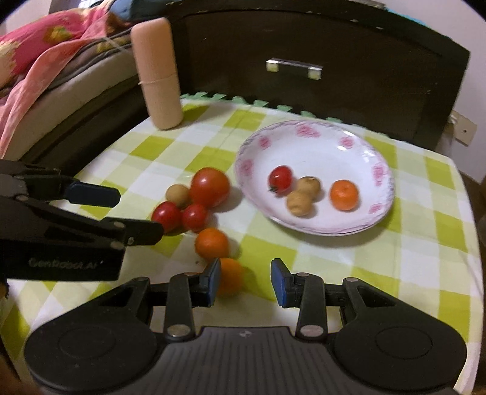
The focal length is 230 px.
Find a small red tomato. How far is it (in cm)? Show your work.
Position in the image: (280, 178)
Edges: (277, 167), (284, 193)
Apparent size = sqrt((284 - 277)^2 + (193 - 167)^2) = 27 px
Physical size: about 2.9 cm
Distance from the camera = focal length * physical size / apparent size = 230 * 2.9 / 27 = 24.7 cm
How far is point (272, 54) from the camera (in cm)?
31.7
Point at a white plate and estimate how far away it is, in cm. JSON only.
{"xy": [358, 151], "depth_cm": 26.6}
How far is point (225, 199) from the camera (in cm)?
25.8
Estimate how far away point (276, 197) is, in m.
0.24
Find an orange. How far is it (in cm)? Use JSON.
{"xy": [343, 195], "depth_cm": 21.6}
